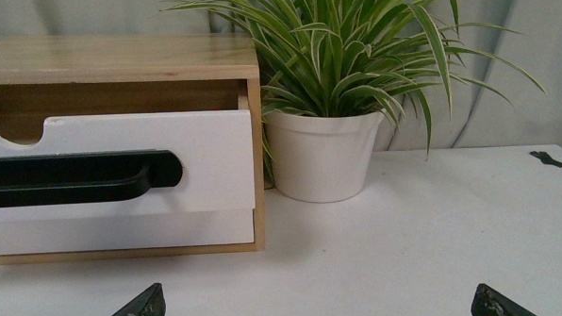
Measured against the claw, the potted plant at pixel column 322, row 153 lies right.
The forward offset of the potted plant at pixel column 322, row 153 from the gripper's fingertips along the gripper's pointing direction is 0.388 m.
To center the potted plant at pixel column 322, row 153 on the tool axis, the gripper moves 0.046 m to the right and 0.115 m down.
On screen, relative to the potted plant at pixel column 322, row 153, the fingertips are lower.
